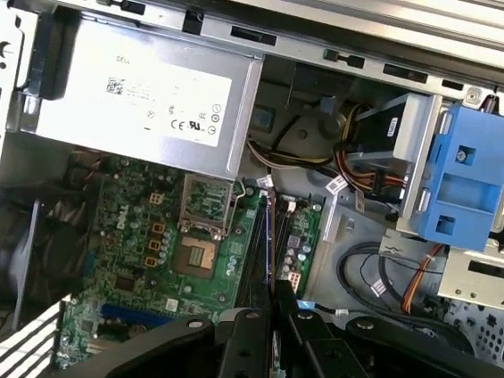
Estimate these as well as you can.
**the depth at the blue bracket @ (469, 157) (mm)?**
211

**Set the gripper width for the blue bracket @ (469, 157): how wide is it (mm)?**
45

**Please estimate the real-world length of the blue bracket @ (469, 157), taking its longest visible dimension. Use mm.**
81

